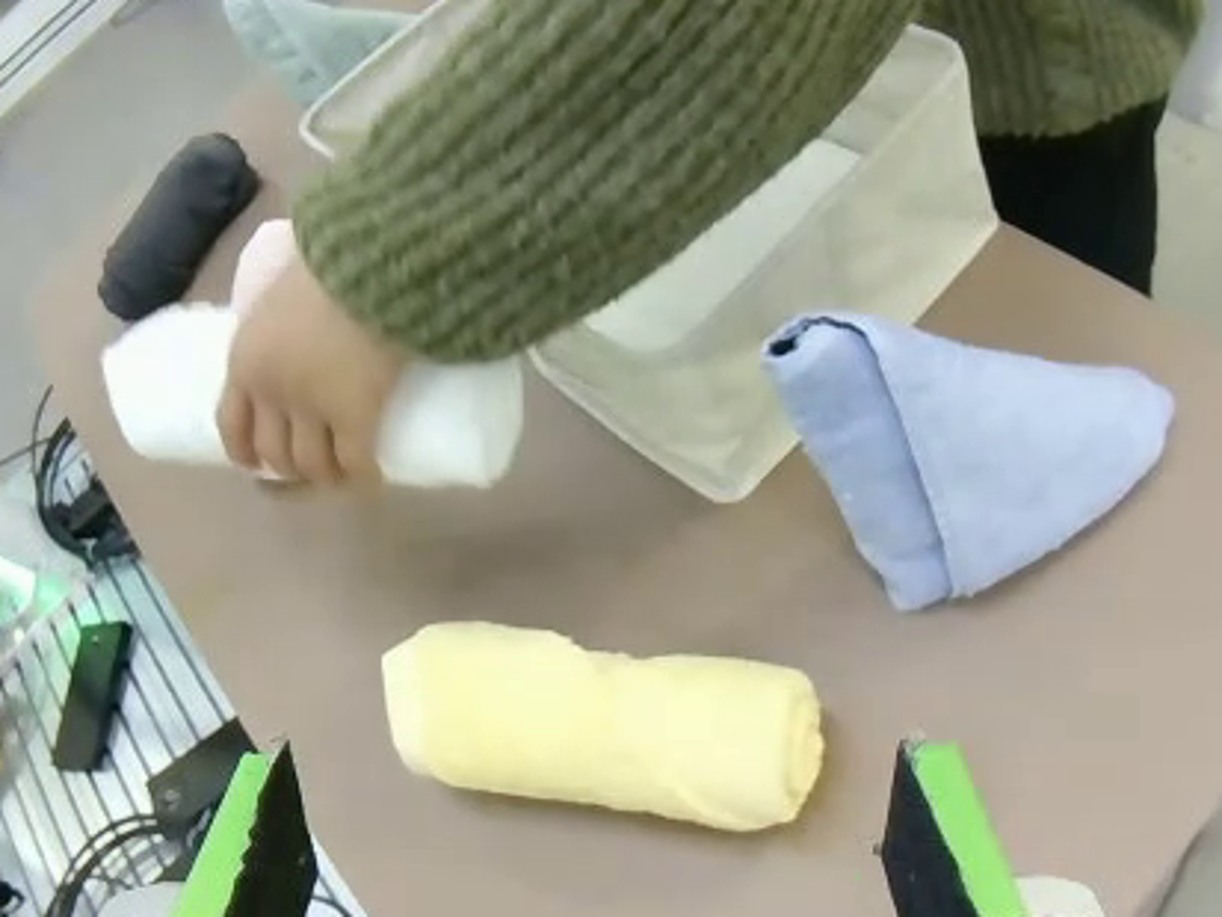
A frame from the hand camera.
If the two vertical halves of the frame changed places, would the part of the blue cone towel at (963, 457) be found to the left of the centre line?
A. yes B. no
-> A
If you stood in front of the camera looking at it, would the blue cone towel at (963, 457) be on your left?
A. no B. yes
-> B
